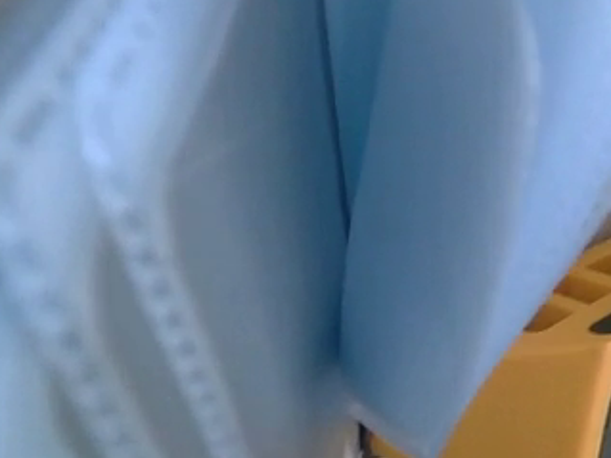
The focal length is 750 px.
Is the distance from the camera to the spot at [479, 455] smaller than the distance from the camera to the spot at [412, 305]? Return a boolean. Answer: false
I'd like the distance from the camera to the spot at [579, 370]. Answer: 10.8 centimetres
If I'm looking through this camera, how far away is the spot at [560, 449]? Answer: 11.0 centimetres
Can you estimate how far the spot at [412, 305] is from the spot at [560, 449]? Answer: 4.1 centimetres
What is the distance between the spot at [579, 370] and the spot at [479, 455], measured point to point? Answer: 2.1 centimetres
